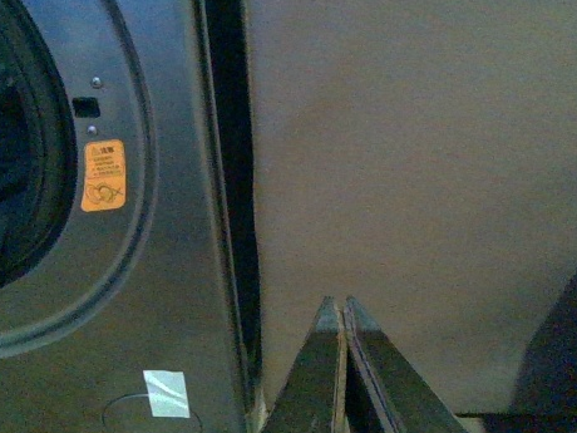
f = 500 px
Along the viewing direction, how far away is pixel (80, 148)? Pixel (80, 148) sits about 39.2 cm away.
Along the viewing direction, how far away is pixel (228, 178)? Pixel (228, 178) sits about 43.0 cm away.
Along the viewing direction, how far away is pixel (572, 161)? Pixel (572, 161) sits about 40.4 cm away.
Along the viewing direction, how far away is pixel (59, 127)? Pixel (59, 127) sits about 38.3 cm away.
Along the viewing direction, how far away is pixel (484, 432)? Pixel (484, 432) sits about 61.3 cm away.
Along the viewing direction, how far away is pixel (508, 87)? Pixel (508, 87) sits about 37.0 cm away.
